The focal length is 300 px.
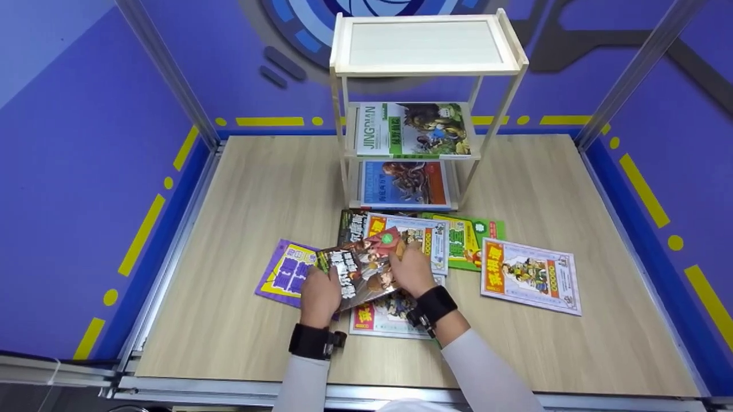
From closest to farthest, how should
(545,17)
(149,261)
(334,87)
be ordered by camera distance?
(334,87), (545,17), (149,261)

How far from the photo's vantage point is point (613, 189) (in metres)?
0.863

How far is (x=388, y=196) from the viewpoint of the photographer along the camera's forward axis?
81.2cm

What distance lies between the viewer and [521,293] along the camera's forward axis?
0.679 metres

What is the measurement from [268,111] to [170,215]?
0.413m

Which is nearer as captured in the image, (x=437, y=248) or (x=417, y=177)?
(x=437, y=248)

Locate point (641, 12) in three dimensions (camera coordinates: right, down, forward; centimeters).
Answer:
(64.1, -43.1, 69.5)

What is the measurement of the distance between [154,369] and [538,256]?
34.94 inches

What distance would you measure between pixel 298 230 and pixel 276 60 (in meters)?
0.457

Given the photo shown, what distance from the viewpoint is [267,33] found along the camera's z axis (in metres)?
0.747

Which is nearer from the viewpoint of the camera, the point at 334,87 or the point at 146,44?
the point at 334,87

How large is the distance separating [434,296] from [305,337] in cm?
24.8

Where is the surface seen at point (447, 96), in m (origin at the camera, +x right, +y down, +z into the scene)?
(0.247, -0.302, 0.880)

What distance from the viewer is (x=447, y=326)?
1.781ft

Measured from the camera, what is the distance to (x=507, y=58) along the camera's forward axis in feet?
1.604

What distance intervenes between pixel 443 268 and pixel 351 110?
436 mm

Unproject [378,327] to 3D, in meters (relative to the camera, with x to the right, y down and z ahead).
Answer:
(0.034, 0.275, 0.654)

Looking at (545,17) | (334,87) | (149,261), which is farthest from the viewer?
(149,261)

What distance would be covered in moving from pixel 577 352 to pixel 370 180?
59.7cm

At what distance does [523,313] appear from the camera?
0.661 m

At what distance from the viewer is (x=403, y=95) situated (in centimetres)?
85.4

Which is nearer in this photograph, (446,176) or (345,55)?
(345,55)

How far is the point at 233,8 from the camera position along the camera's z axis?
0.699 meters
